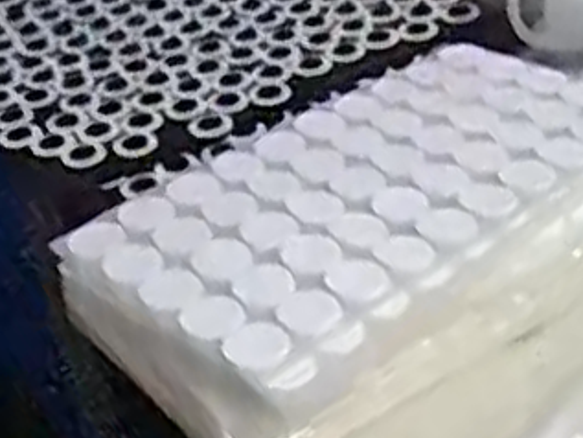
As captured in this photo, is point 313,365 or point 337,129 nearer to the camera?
point 313,365

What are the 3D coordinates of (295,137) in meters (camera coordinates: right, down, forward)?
(0.002, -0.045, 0.641)

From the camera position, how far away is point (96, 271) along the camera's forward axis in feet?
1.83

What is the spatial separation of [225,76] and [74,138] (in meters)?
0.12

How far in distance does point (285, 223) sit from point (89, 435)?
14.4cm

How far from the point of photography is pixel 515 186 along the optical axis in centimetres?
58.1

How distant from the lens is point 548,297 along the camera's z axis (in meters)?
0.58

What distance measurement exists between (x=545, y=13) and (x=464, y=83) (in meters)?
0.12

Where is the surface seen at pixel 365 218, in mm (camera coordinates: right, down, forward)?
(36, 0, 575)

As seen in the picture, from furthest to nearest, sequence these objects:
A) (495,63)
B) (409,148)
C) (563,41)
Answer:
(563,41), (495,63), (409,148)

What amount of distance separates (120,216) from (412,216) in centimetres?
14.7

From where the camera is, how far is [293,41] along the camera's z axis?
0.83 meters

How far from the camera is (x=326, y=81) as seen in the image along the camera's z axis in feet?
2.58

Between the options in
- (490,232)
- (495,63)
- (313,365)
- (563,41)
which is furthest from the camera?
(563,41)

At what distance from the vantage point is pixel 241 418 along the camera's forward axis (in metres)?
0.49

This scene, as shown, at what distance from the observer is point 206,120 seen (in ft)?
2.50

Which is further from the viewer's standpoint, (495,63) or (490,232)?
(495,63)

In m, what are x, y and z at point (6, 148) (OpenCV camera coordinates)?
(-0.183, -0.045, 0.747)

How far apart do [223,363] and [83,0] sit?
0.50 m

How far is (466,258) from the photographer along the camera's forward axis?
0.55m

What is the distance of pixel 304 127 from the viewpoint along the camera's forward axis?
0.65m

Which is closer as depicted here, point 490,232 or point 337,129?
point 490,232

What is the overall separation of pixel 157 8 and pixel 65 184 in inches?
9.56
